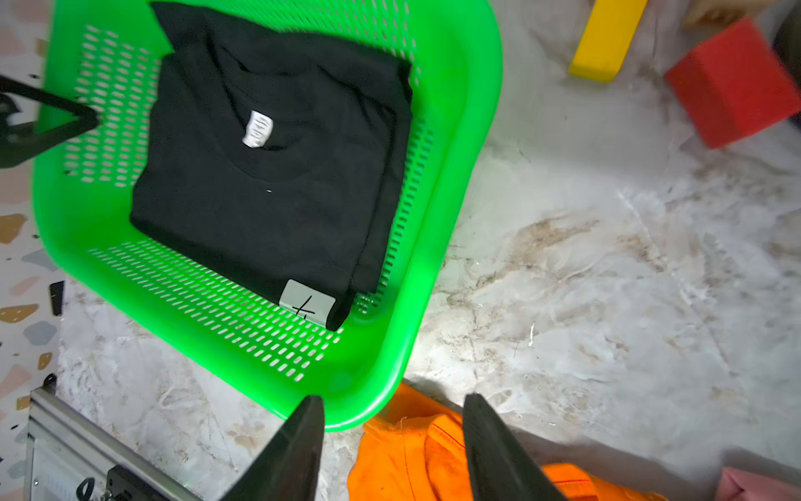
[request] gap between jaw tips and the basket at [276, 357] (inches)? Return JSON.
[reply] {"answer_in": 5.5}
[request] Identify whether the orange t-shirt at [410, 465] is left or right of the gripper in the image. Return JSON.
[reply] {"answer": "right"}
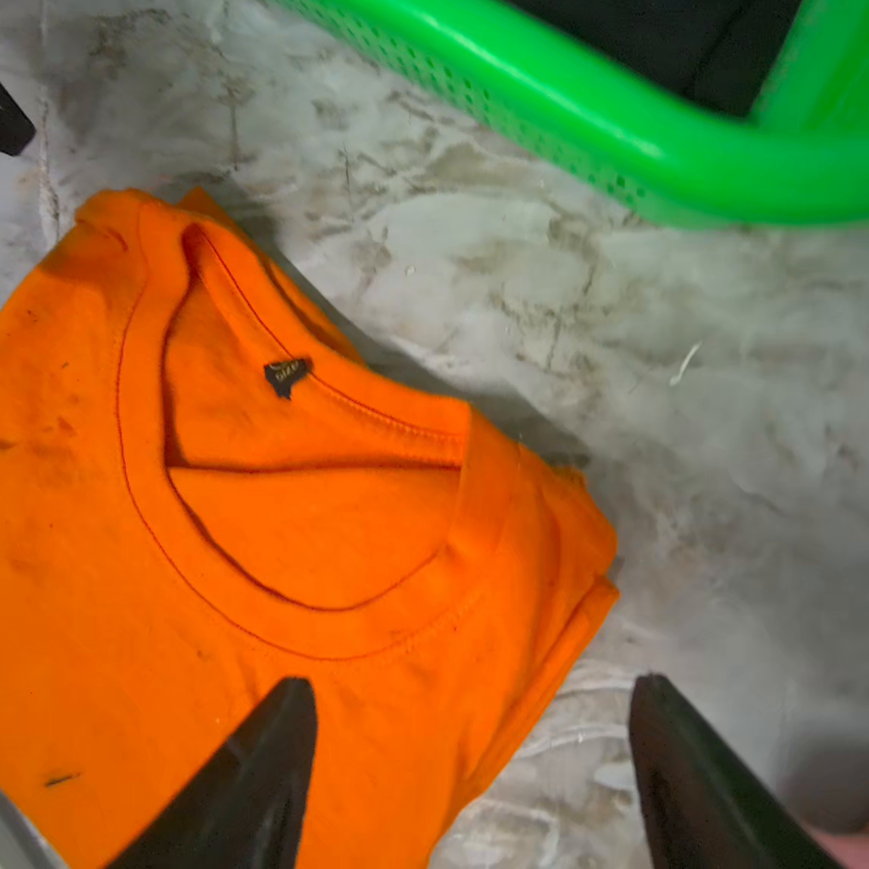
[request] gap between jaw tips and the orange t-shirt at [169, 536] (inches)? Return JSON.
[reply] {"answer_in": 5.9}
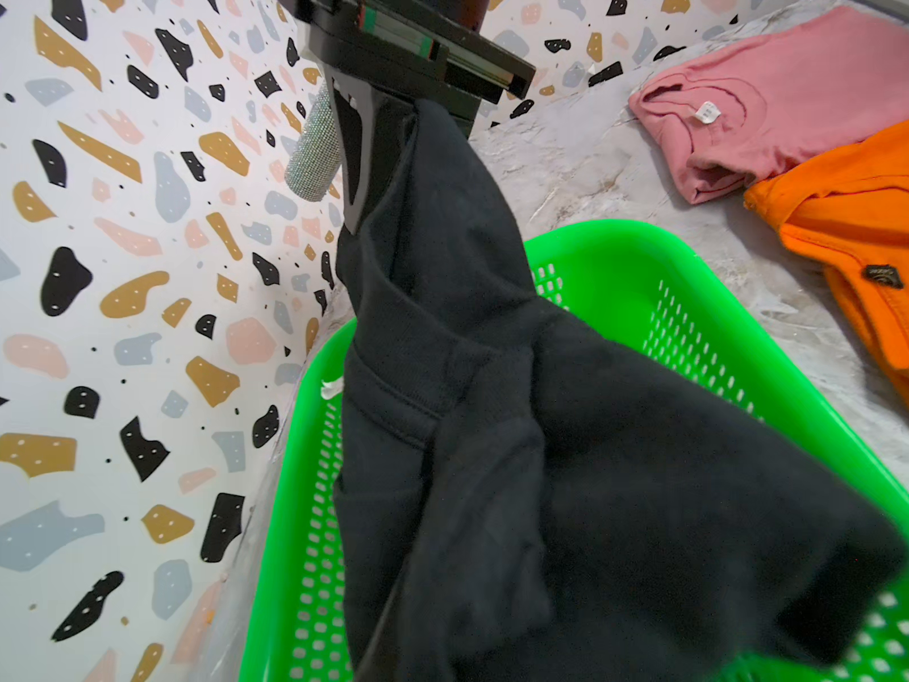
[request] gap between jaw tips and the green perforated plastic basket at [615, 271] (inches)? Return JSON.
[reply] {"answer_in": 8.7}
